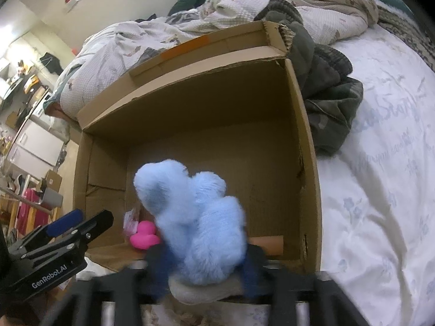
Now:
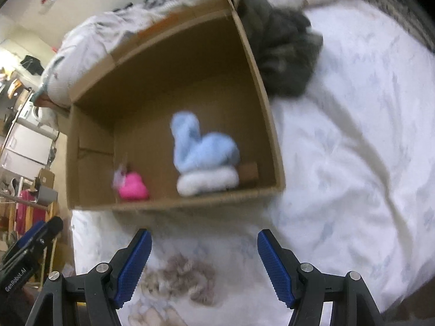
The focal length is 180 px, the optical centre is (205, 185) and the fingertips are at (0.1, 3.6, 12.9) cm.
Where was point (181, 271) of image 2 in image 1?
out of view
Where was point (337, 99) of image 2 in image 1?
[371, 164]
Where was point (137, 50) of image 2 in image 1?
[162, 80]
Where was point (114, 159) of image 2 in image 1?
[125, 196]
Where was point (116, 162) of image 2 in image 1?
[128, 201]
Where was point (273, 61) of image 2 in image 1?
[314, 116]
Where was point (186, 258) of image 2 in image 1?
[198, 321]
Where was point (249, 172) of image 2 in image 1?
[274, 247]
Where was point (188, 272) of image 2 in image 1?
out of view
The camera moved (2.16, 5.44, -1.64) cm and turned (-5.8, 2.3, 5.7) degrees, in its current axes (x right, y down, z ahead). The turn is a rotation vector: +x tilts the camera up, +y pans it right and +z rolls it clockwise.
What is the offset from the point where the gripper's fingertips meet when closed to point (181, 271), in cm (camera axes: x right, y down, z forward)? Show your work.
Match in image 1: out of view, so can't triangulate
Estimated depth ≈ 18.8 cm
Right of the camera ≈ -2.8 cm
Down from the camera ≈ 9.8 cm
From the fingertips = (right, down, depth) - fingertips = (-2.8, 9.8, 18.8) - (0.1, 3.6, 12.9) = (-2.9, 6.2, 5.9) cm
If I closed now, would that point be between the fingertips? no
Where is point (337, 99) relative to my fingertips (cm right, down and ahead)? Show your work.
Match in image 1: (371, 164)
Lens distortion: too large to triangulate
Estimated depth ≈ 17.5 cm
Right of the camera ≈ 18.0 cm
Down from the camera ≈ -11.8 cm
From the fingertips = (right, down, depth) - fingertips = (18.0, -11.8, 17.5) - (0.1, 3.6, 12.9) = (17.9, -15.4, 4.6) cm
If I closed now, would that point be between the fingertips? no
